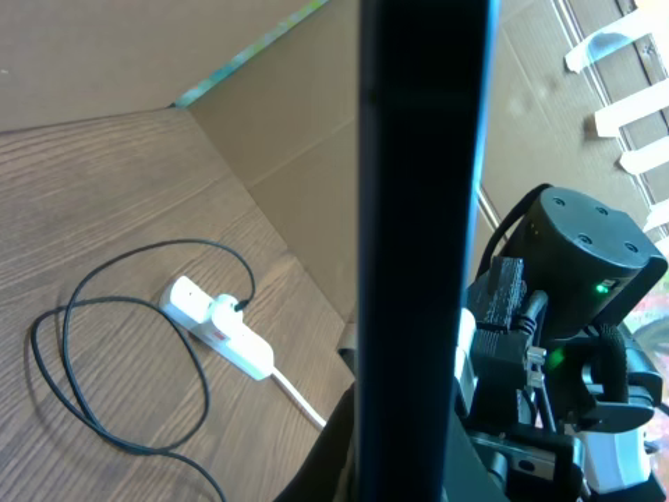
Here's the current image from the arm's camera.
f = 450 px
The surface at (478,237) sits 100.4 cm from the camera.
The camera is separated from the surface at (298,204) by 104.0 cm.
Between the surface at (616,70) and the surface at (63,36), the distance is 91.8 cm.
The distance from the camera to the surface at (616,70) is 84.3 cm.
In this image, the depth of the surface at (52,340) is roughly 49.0 cm.
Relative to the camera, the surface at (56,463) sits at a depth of 43.4 cm.
